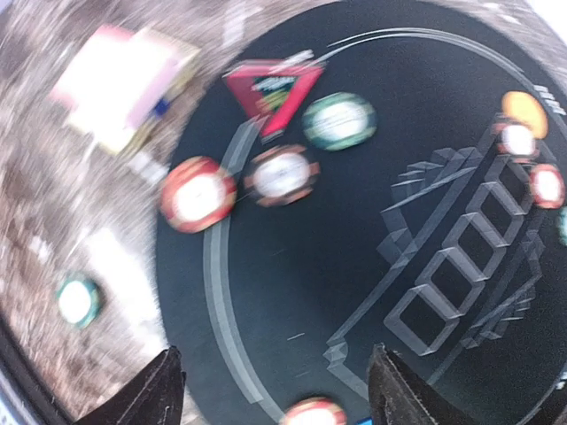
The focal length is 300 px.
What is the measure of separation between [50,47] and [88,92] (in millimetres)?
147

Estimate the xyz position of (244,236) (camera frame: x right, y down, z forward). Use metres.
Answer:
(-0.021, 0.016, 0.200)

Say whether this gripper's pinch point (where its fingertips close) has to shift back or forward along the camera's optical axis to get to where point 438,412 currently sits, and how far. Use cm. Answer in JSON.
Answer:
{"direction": "back", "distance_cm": 4.0}

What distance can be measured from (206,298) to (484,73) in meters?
0.31

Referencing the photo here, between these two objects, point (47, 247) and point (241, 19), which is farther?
point (241, 19)

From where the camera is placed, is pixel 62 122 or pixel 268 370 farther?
pixel 62 122

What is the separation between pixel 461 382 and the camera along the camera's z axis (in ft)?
0.60

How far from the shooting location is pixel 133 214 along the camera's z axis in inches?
8.07

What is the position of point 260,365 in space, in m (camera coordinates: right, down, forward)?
(-0.010, 0.103, 0.189)

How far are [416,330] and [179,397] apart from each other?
0.559ft

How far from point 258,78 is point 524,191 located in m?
0.24

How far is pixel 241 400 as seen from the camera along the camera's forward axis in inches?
7.29

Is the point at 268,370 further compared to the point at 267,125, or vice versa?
the point at 267,125

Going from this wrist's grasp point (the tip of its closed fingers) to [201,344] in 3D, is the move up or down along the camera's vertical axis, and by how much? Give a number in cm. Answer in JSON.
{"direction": "down", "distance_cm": 3.8}

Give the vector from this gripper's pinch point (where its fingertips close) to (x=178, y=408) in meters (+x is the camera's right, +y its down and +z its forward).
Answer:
(-0.034, 0.015, -0.007)

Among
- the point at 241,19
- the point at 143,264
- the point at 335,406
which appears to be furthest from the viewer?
the point at 241,19

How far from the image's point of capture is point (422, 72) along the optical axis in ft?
0.71

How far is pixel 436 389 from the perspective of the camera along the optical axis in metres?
0.18

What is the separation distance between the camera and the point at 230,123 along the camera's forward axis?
0.690 ft

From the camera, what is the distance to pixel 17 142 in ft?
0.70

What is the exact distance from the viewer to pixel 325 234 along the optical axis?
20.0 centimetres

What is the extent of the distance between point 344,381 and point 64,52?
387 millimetres

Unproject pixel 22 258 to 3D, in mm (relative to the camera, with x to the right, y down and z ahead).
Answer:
(-222, 40, 200)

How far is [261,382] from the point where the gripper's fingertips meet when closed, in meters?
0.11

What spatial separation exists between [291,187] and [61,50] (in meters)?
0.28

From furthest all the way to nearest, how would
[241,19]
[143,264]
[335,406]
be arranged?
[241,19], [143,264], [335,406]

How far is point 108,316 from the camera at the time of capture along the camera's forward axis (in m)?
0.20
